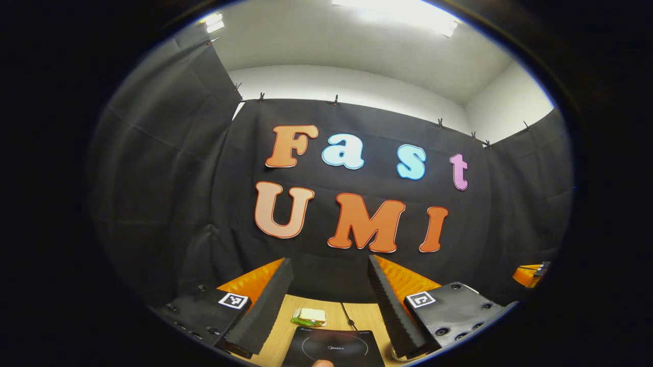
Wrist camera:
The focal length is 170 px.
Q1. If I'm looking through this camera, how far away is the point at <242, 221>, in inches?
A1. 29.9

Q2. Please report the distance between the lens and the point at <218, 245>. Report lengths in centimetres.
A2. 67.1

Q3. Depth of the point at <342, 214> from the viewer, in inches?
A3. 29.6

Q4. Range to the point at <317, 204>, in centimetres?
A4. 77.3

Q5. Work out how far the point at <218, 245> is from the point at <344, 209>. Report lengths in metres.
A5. 0.704

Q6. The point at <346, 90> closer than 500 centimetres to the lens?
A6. Yes.

